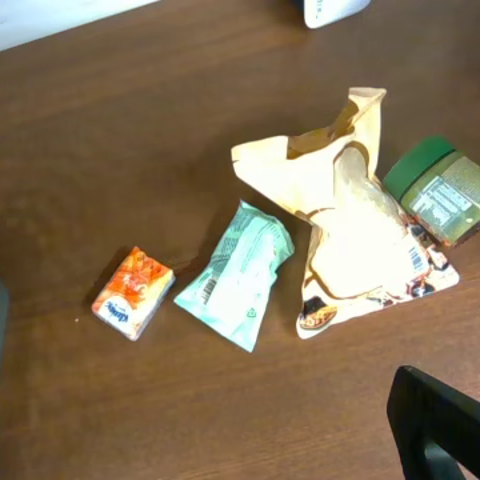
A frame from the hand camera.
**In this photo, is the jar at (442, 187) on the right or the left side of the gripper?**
right

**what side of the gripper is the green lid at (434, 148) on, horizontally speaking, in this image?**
right

